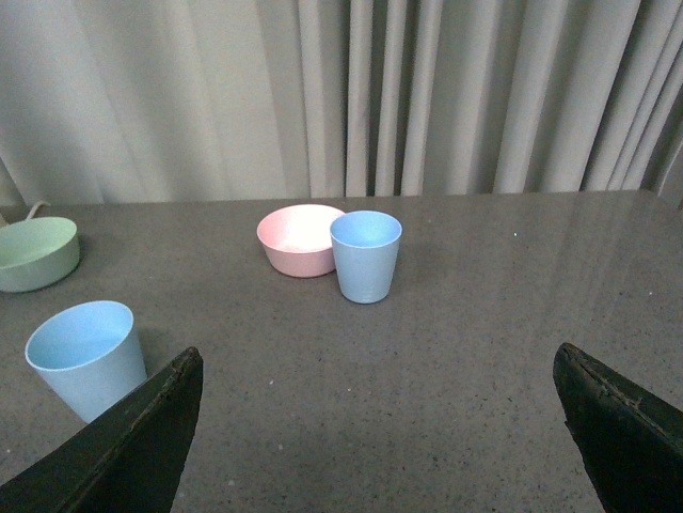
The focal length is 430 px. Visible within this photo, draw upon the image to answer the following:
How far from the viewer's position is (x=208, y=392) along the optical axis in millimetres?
375

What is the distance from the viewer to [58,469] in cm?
6.3

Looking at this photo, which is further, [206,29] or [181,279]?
[206,29]

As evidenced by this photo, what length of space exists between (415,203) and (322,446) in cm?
45.2

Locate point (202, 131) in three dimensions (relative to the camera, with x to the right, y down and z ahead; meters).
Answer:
(-0.218, -0.202, 0.662)

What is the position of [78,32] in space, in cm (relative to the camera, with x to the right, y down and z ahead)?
(-36.1, -31.3, 57.6)

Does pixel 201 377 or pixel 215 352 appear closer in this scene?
pixel 201 377

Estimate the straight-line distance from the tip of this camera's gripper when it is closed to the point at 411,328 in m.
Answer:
0.349

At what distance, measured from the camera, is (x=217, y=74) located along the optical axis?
1.972ft

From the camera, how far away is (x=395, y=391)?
37.3 cm

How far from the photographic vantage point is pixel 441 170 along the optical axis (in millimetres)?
709

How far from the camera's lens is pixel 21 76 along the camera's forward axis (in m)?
0.613

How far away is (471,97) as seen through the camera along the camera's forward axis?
62.7 centimetres

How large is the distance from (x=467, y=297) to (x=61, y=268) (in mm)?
491

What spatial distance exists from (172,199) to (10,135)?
0.259m

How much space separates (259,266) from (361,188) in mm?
246

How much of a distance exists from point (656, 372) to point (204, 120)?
0.649 metres

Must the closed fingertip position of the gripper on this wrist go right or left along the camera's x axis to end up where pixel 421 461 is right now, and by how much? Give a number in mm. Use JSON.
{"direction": "right", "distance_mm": 52}

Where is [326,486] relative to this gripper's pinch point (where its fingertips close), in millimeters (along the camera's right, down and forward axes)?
(-19, 139, 204)

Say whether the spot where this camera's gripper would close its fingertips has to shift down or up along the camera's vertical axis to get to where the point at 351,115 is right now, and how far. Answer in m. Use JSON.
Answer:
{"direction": "up", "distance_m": 0.236}

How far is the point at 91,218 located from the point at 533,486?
680 mm

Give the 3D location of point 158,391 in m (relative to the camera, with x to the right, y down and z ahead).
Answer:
(-0.035, 0.025, 0.081)

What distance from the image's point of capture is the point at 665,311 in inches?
18.00

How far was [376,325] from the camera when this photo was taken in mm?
446

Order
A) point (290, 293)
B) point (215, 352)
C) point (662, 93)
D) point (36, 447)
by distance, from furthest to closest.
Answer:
point (662, 93) > point (290, 293) > point (215, 352) > point (36, 447)

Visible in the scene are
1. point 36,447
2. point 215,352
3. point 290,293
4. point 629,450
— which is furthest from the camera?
point 290,293

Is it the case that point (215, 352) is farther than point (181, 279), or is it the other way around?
point (181, 279)
